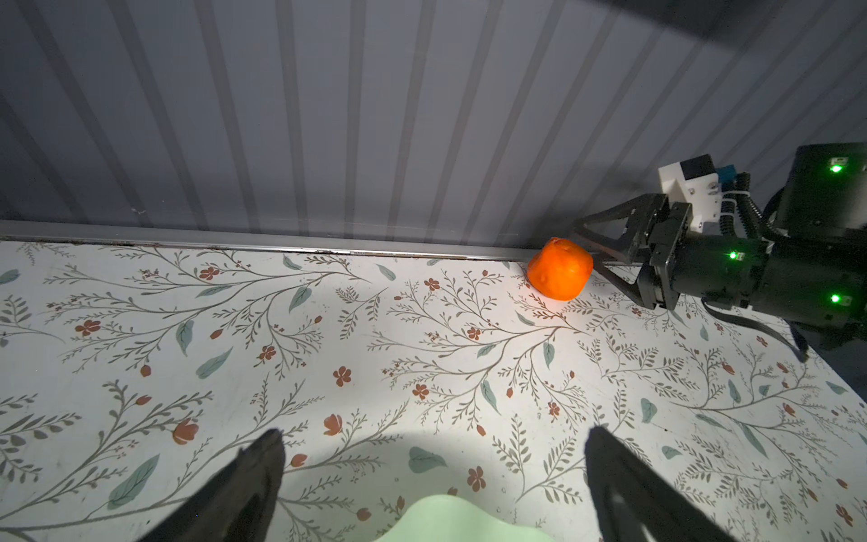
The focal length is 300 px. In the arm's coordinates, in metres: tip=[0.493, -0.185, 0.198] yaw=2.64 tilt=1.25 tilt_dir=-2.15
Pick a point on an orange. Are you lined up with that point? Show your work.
Orange: pixel (561, 266)
Where the gripper would land if lowered vertically: (376, 530)
Error right in the picture: about 0.190 m
Error up in the picture: about 0.231 m
Picture right, in the arm's axes = (cos(yaw), sin(yaw)) = (cos(2.64), sin(2.64)) = (-0.877, 0.481)
Picture up, in the arm's axes = (-sin(yaw), cos(yaw)) = (-0.481, -0.877)
Move = error right * picture right + error up * picture up = 0.190 * (-0.877, 0.481) + 0.231 * (-0.481, -0.877) = (-0.278, -0.111) m
New position = tip + move = (0.493, -0.185) + (-0.278, -0.111) = (0.215, -0.296) m
Length of the move = sqrt((-0.278)^2 + (-0.111)^2) = 0.299 m
Lined up (within 0.02 m)? 0.299 >= 0.02, so no
